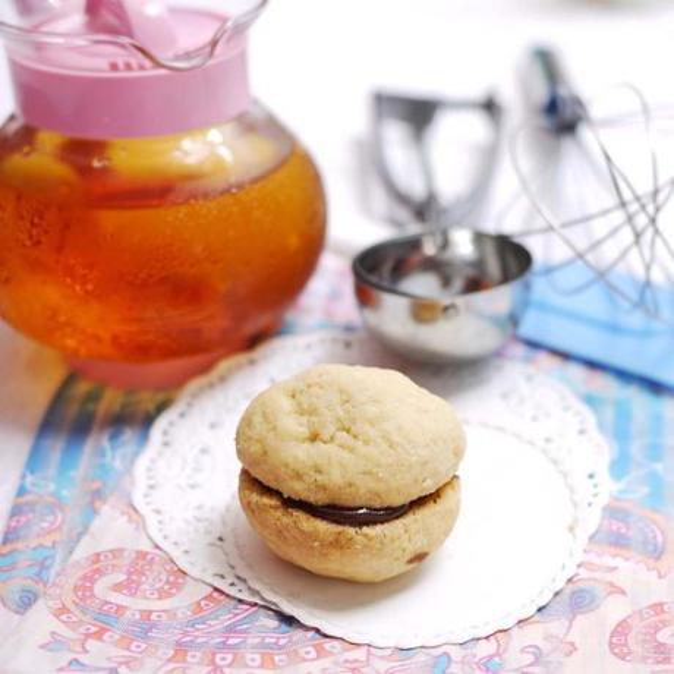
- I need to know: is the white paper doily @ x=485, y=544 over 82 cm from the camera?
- No
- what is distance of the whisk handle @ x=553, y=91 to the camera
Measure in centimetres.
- About 61.9 cm
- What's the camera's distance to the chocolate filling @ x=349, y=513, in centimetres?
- About 40.8 cm
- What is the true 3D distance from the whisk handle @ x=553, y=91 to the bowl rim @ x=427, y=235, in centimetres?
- About 11.9 cm
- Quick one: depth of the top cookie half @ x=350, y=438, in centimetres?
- About 41.3 cm
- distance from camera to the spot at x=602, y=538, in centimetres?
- About 43.8 cm
